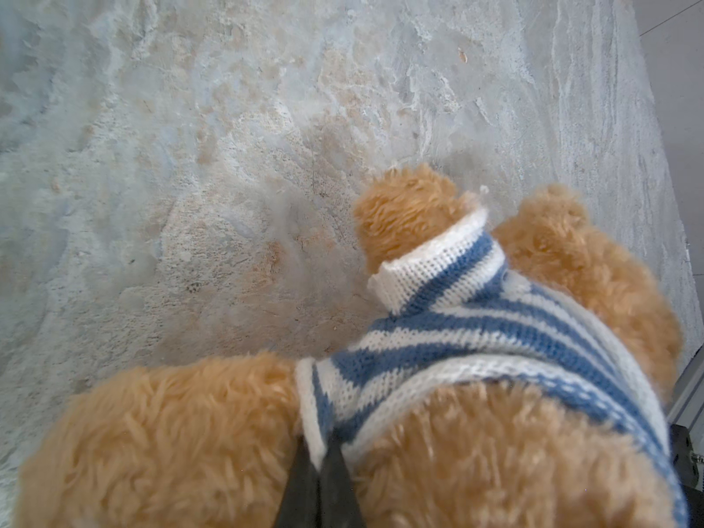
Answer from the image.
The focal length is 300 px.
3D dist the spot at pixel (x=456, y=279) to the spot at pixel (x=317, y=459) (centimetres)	7.0
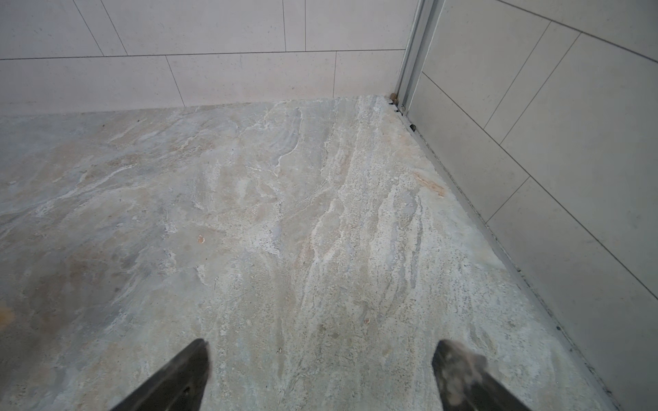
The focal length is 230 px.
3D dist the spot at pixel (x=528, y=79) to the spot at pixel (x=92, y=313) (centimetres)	51.0
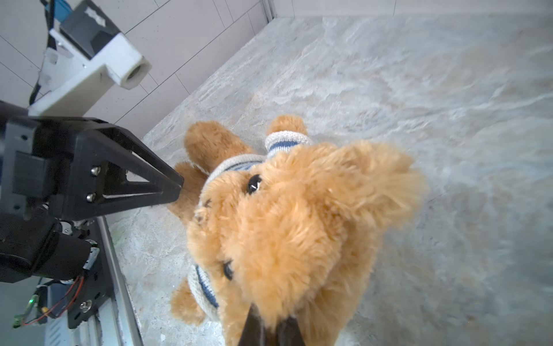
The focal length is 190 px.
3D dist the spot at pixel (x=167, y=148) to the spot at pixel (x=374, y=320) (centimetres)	48.1
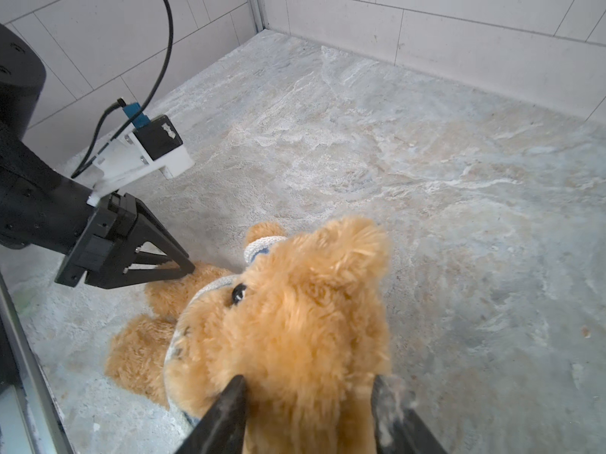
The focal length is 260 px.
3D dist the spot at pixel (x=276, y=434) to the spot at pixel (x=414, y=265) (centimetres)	25.6
